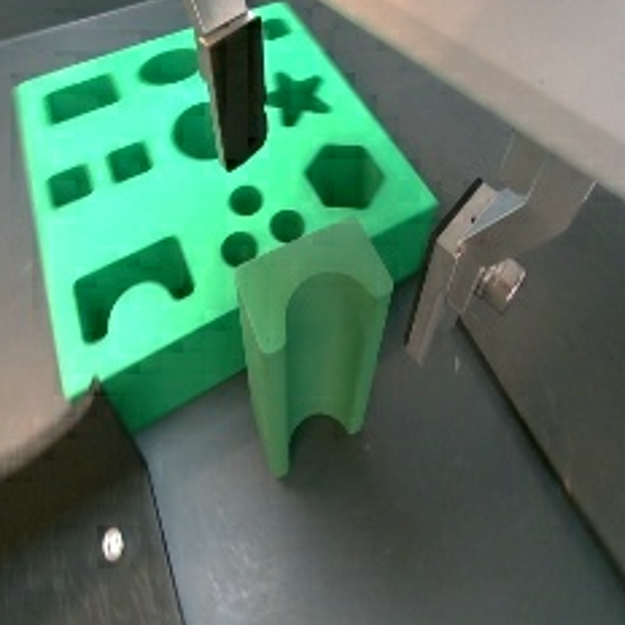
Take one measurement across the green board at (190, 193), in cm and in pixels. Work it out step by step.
Actual span ~ 22.7 cm
Edges: (45, 276), (356, 99)
Span in the image = sqrt((356 - 45)**2 + (276 - 99)**2) = 358 px
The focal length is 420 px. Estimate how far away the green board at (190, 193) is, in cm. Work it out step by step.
Depth = focal length * actual span / span in the image = 420 * 22.7 / 358 = 26.6 cm
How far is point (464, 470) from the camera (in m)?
0.240
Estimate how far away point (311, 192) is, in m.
0.269
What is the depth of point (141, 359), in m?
0.214
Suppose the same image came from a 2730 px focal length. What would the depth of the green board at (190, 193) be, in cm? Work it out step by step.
Depth = focal length * actual span / span in the image = 2730 * 22.7 / 358 = 173.1 cm
